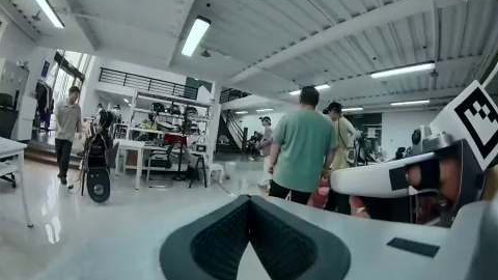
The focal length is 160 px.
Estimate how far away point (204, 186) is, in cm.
305.0
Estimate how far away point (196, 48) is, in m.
3.20
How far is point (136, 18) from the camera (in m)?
2.13
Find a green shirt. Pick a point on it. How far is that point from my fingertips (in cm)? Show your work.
Where the fingertips would meet: pixel (257, 190), depth ~ 11.0 cm
Green shirt: pixel (302, 146), depth ~ 133.7 cm
Forward = object depth - fingertip depth = 133.7 - 11.0 = 122.7 cm
Right of the fingertips ~ 48.4 cm
Down from the fingertips ~ 20.2 cm
Straight-line distance = sqrt(forward**2 + right**2 + down**2) = sqrt(122.7**2 + 48.4**2 + 20.2**2) = 133.4 cm
